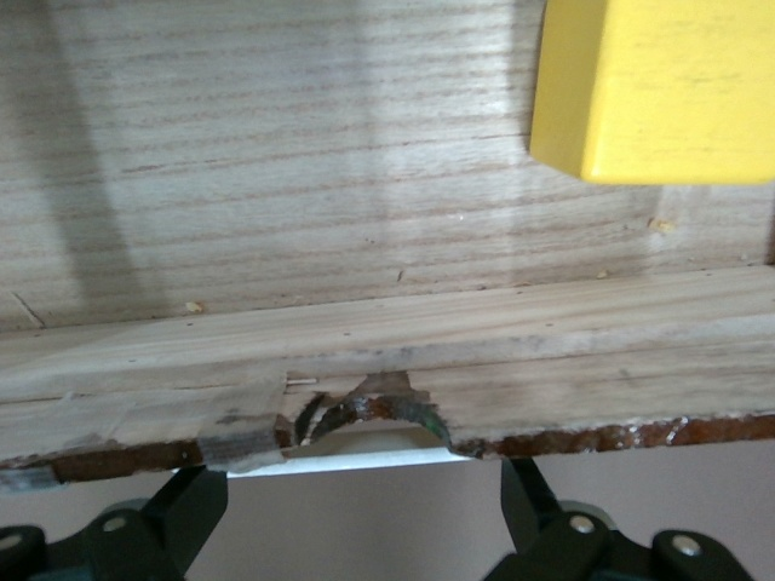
Would lining up on the yellow block located at [655, 93] mean heading right? Answer in JSON. Answer: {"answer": true}
What vertical jog, in the end effector's frame, puts the fingertips in line with the yellow block located at [655, 93]? Measure in millimetres. Answer in JSON. Positive means down. Answer: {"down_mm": -113}
